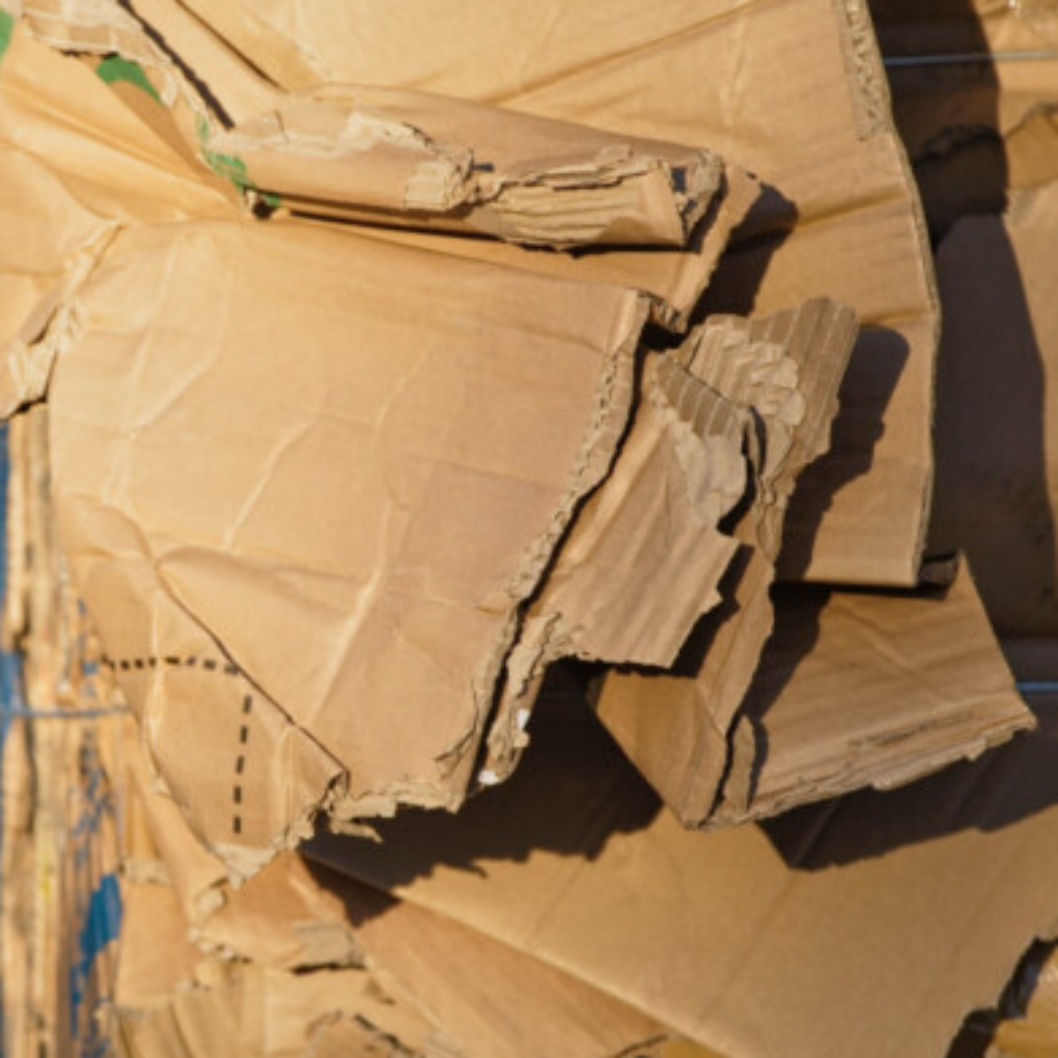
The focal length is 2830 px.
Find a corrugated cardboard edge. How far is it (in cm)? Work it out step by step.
Position in the image: (745, 629)
Opposite edges: (669, 802), (805, 304)
Span in the image = sqrt((805 - 669)^2 + (802 - 304)^2) = 516 px
Real span: about 20.2 cm
Distance = focal length * real span / span in the image = 2830 * 20.2 / 516 = 110.8 cm
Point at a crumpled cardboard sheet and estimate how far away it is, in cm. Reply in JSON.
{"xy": [293, 520], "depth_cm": 112.2}
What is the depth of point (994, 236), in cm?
123.5
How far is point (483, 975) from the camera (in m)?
1.237
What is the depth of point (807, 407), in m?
1.091
